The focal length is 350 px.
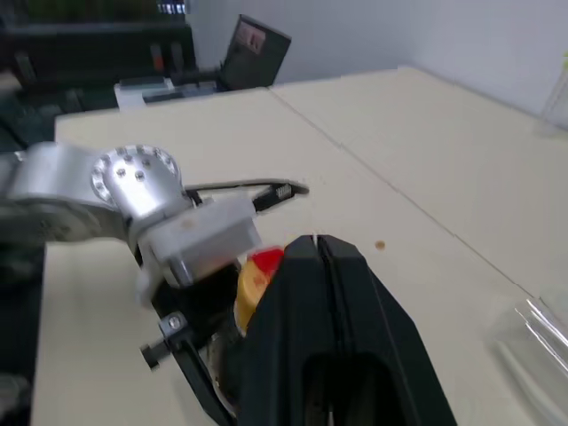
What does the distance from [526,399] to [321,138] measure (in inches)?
15.74

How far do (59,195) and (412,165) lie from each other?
42.2cm

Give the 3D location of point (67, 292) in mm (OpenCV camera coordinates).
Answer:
(-189, 70, 307)

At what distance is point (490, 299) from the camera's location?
1.018 ft

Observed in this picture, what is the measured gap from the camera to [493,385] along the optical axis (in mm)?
250

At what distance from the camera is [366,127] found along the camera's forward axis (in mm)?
578

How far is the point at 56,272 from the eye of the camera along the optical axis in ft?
1.06

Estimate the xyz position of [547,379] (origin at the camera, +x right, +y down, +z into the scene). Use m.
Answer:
(0.195, 0.122, 0.255)

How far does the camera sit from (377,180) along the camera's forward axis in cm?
45.4

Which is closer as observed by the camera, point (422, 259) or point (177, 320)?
point (177, 320)

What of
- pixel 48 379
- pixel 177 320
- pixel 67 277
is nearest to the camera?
pixel 177 320

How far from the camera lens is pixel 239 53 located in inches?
40.46

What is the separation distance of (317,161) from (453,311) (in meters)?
0.26

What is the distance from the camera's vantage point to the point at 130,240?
0.23 m

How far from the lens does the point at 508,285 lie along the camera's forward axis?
32.3cm

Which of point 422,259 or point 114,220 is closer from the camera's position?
point 114,220

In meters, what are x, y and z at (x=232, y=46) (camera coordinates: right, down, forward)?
(-0.147, -0.505, 1.057)

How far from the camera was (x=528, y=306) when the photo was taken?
30.6cm

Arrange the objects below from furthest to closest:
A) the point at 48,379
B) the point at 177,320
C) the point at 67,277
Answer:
the point at 67,277, the point at 48,379, the point at 177,320

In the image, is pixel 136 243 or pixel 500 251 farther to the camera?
pixel 500 251

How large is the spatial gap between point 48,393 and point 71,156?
0.17m

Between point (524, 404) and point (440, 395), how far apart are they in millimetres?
257

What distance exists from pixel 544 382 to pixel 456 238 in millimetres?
152
